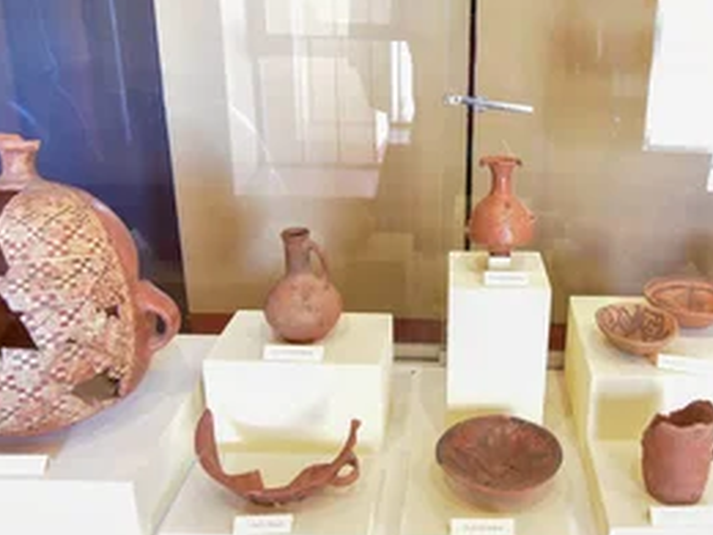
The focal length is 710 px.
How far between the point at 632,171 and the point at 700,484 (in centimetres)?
63

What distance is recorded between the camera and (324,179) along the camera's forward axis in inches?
54.3

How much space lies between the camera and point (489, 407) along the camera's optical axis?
3.67ft

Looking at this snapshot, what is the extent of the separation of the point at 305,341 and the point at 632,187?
2.26ft

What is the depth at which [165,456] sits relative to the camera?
1.06m

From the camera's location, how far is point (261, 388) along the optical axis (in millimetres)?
1090

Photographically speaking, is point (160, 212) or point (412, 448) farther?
point (160, 212)

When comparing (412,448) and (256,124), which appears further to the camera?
(256,124)

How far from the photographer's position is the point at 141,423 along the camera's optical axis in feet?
3.52

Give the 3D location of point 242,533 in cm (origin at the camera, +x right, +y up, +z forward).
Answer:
(-13, -33, 95)

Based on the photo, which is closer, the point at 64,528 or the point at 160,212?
the point at 64,528

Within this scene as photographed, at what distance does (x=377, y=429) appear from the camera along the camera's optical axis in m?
1.10

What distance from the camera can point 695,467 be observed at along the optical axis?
87 centimetres

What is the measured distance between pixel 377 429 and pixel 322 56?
26.0 inches

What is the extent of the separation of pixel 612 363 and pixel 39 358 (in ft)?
2.50

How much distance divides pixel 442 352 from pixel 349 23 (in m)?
0.64

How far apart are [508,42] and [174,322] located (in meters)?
0.73

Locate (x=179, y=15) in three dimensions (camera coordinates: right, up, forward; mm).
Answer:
(-302, 452, 1327)

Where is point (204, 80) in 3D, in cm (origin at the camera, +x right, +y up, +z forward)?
(-27, 35, 136)

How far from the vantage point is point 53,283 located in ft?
3.05

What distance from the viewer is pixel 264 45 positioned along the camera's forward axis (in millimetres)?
1313
